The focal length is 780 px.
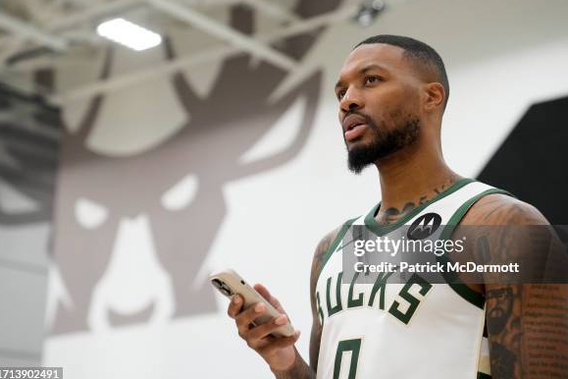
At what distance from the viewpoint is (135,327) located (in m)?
6.34

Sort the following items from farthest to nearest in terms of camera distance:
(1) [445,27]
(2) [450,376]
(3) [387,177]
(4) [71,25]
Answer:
1. (4) [71,25]
2. (1) [445,27]
3. (3) [387,177]
4. (2) [450,376]

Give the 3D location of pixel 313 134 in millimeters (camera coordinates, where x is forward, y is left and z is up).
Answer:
(5740, -217, 409)

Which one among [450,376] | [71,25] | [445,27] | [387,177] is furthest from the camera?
[71,25]

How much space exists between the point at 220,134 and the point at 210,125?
13cm

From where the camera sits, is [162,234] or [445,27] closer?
[445,27]

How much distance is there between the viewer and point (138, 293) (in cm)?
639

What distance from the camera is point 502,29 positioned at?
5.00 meters

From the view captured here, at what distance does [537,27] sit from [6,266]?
15.2ft

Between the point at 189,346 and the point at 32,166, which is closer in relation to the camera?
the point at 189,346

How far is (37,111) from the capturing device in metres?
7.23

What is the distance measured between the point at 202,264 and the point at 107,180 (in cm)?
137

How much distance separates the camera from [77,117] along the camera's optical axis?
7259 millimetres

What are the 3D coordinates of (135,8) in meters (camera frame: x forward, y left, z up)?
(5.94, 1.13, 1.38)

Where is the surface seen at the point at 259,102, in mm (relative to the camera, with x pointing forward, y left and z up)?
(6097, 192, 680)

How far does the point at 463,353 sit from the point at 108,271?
535 centimetres

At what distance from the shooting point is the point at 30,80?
24.7ft

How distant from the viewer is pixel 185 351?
19.6 ft

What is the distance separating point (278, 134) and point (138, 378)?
88.0 inches

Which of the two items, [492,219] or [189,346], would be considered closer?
[492,219]

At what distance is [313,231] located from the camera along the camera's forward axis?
5586 millimetres

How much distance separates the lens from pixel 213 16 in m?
6.51

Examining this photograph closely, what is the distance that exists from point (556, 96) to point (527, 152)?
1.24ft
